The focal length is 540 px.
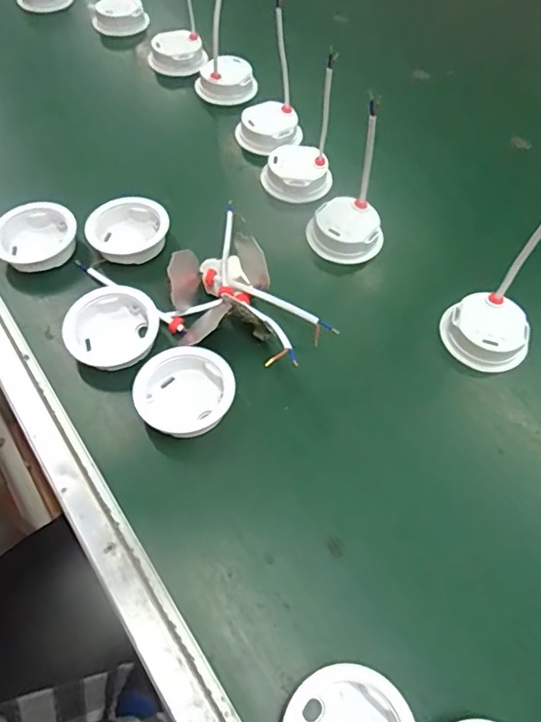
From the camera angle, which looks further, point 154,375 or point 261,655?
point 154,375

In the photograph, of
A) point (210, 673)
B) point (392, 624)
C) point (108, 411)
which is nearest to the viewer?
point (210, 673)

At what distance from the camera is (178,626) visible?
1.104ft

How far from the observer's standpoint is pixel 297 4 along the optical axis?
0.762 m

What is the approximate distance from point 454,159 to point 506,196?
0.078m

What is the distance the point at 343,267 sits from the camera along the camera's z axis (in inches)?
20.29

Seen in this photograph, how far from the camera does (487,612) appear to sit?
0.369 m

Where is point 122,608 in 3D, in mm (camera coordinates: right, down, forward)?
(-90, 151, 329)

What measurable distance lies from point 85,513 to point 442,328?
1.034 feet

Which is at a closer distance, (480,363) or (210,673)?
(210,673)

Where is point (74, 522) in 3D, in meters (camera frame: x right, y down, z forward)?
(-0.129, 0.106, 0.354)

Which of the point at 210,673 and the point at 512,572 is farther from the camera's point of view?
the point at 512,572

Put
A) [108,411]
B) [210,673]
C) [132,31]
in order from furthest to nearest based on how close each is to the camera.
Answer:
[132,31] → [108,411] → [210,673]

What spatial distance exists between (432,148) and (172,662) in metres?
0.618

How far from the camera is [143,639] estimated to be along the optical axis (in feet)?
1.052

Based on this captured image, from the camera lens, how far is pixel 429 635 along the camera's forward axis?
36.7 centimetres

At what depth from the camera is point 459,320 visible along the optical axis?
1.467 feet

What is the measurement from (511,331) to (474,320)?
3.1 centimetres

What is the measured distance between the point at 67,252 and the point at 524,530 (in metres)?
0.433

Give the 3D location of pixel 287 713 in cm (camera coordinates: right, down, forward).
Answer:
(0.9, 19.4, 29.8)

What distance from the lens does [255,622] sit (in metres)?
0.337

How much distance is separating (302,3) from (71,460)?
715 millimetres

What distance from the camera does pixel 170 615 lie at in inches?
13.33
